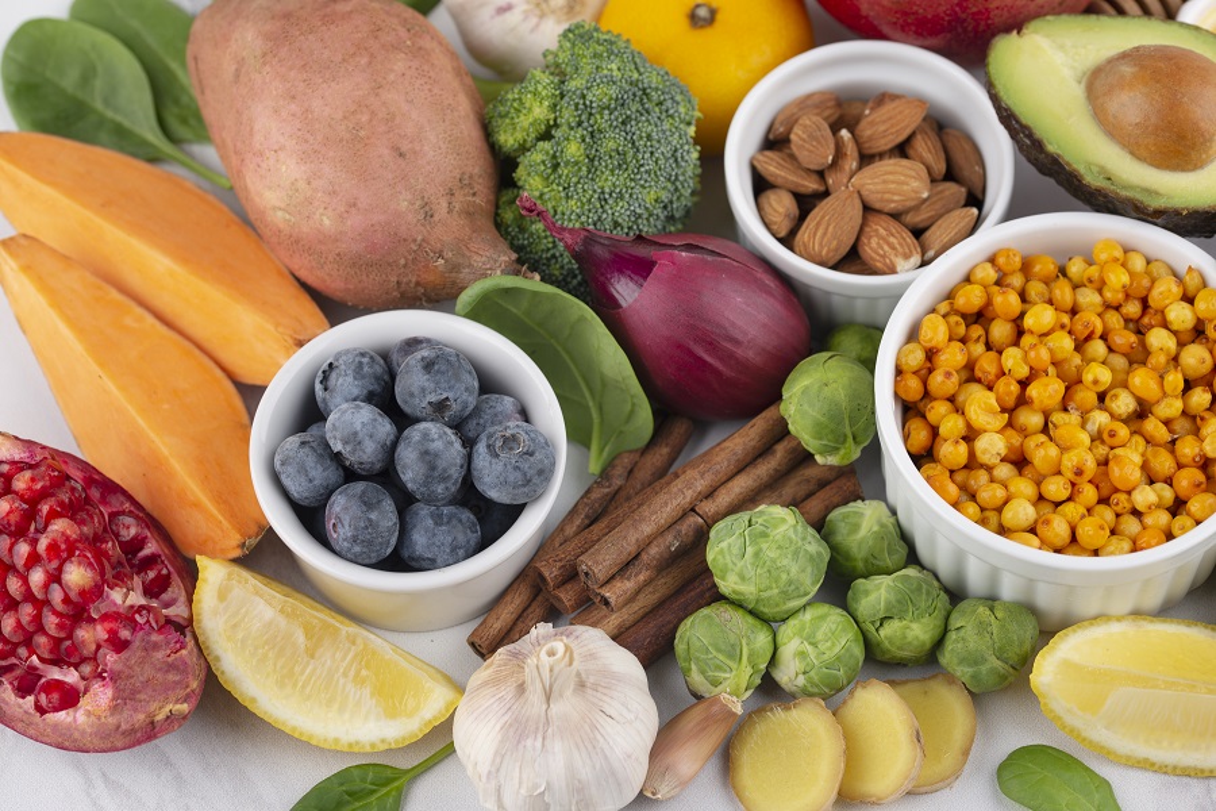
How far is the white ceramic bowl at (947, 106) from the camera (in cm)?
92.1
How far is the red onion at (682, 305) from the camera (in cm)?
92.1
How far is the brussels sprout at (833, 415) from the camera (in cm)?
89.4
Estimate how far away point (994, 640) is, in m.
0.858
